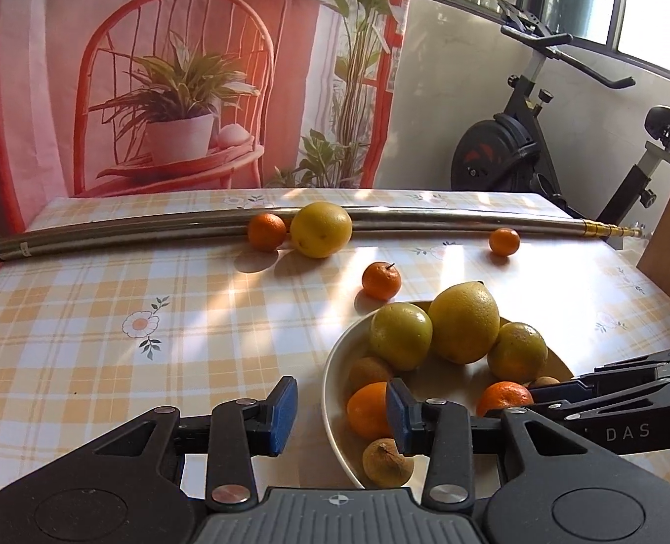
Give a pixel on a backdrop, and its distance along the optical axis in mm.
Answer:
[174, 88], 536 mm

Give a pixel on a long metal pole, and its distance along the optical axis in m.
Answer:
[149, 231], 0.344 m

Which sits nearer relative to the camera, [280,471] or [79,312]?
[280,471]

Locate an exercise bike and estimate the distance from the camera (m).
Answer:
(534, 152), 1.100 m

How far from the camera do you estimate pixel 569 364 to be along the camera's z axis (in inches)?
11.10

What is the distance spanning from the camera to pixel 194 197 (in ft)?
1.51

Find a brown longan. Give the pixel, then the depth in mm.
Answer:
(389, 463), 168 mm

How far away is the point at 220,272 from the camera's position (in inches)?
12.98

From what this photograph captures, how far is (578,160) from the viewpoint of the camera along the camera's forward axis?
1183 mm

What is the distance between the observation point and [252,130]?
0.73 m

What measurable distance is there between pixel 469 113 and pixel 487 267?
1385mm

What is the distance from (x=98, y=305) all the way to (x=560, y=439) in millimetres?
325

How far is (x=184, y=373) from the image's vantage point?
0.23 m

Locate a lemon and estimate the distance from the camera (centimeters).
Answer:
(322, 229), 33.9 centimeters

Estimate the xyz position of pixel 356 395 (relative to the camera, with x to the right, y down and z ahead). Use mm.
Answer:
(12, 69, 200)

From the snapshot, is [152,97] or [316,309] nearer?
[316,309]

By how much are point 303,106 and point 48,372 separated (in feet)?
2.54

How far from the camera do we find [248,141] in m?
0.74

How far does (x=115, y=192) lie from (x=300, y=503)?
0.65 m

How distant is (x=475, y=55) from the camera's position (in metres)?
1.34

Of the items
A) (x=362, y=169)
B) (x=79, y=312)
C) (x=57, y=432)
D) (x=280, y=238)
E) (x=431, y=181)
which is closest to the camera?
(x=57, y=432)

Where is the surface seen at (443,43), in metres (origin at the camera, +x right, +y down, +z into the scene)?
(0.451, -0.975, 1.297)
